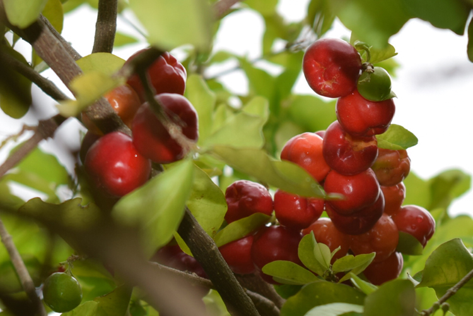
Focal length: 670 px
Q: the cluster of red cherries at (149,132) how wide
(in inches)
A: 1.3 in
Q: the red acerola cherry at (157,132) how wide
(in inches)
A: 0.9 in
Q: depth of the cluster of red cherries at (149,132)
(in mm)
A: 209 mm
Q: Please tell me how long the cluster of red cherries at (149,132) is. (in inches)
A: 1.9 in
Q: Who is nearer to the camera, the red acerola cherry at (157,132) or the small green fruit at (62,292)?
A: the red acerola cherry
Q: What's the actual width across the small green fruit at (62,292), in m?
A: 0.014 m
